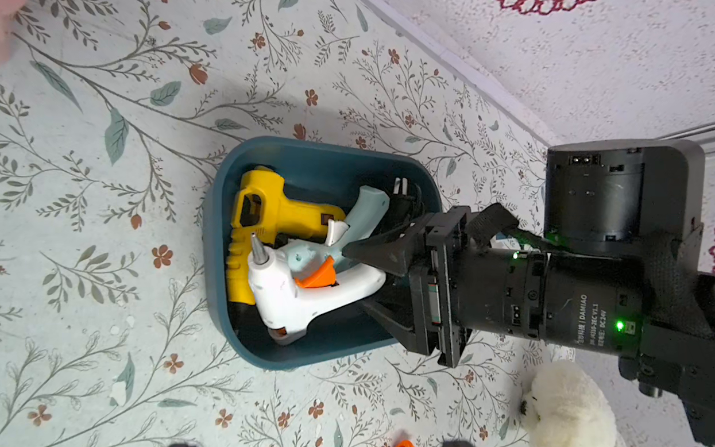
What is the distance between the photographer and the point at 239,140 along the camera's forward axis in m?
0.34

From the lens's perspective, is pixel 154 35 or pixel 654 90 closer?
pixel 154 35

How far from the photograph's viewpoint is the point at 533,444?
51.8 centimetres

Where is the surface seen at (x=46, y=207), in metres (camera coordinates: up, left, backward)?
(0.010, 0.212, -0.247)

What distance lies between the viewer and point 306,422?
0.35m

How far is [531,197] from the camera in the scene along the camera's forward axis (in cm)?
63.4

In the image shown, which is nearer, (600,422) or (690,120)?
(600,422)

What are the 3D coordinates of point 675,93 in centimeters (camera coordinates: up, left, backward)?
(17.9, -47.1, -62.3)

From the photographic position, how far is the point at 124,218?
27.7cm

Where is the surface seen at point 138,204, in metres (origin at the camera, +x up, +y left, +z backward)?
(0.013, 0.168, -0.284)

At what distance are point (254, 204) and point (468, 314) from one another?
18.0cm

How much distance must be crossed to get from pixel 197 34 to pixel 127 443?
307 millimetres

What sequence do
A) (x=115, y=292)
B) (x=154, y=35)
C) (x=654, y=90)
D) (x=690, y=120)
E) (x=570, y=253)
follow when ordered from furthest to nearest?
1. (x=690, y=120)
2. (x=654, y=90)
3. (x=154, y=35)
4. (x=115, y=292)
5. (x=570, y=253)

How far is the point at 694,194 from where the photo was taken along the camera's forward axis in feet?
0.66

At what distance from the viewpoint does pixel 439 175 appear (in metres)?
0.50

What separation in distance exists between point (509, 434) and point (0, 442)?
1.830ft

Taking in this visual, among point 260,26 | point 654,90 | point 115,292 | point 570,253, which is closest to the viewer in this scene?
point 570,253

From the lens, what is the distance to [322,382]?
14.29 inches

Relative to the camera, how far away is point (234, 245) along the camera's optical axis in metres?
0.29

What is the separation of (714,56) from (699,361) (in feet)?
1.79

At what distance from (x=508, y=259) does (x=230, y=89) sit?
26.2 centimetres

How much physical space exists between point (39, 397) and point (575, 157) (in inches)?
13.88

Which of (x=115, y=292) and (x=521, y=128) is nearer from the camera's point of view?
(x=115, y=292)
